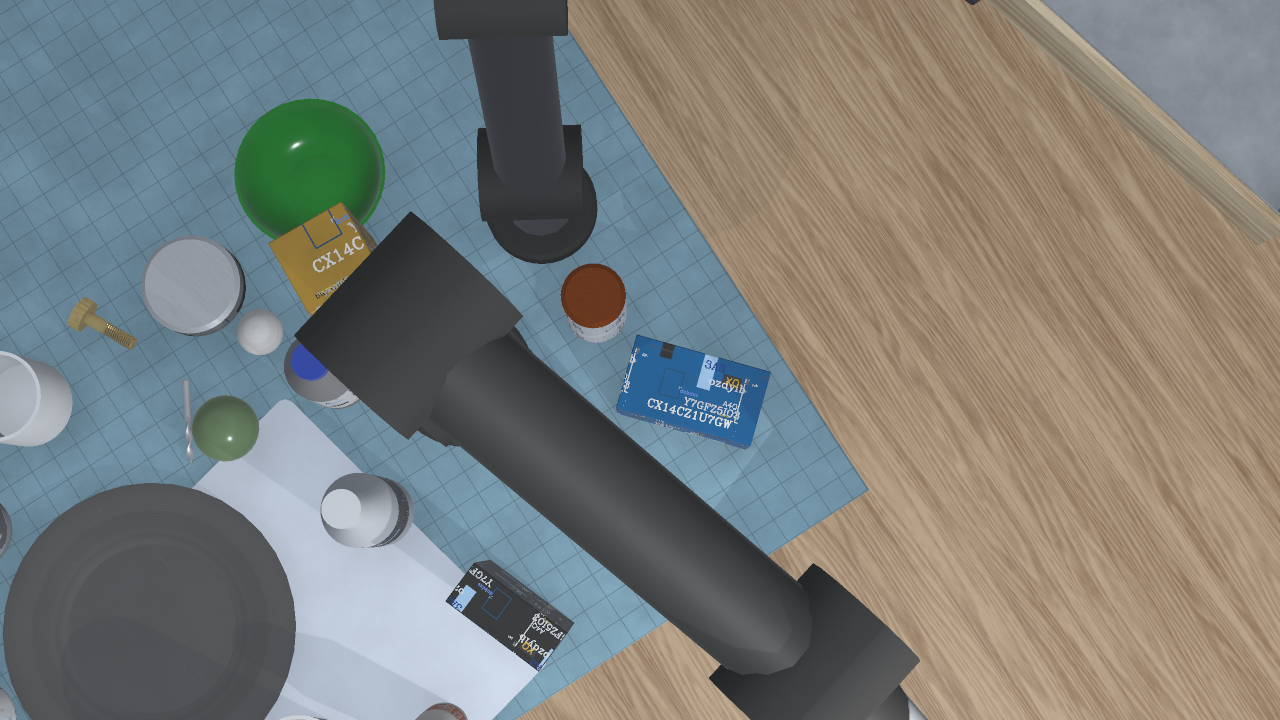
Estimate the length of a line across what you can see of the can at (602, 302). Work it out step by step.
Physical span: about 5.1 cm
Edges: (562, 305), (625, 301)
Span in the image = sqrt((625 - 562)^2 + (305 - 301)^2) = 63 px
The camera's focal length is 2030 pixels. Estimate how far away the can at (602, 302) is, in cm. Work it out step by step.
Distance from the camera = focal length * physical span / span in the image = 2030 * 5.1 / 63 = 164.3 cm
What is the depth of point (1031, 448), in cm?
243.3
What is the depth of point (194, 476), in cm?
176.5
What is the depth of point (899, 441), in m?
2.434
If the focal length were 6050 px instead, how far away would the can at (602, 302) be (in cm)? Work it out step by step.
Distance from the camera = focal length * physical span / span in the image = 6050 * 5.1 / 63 = 489.8 cm
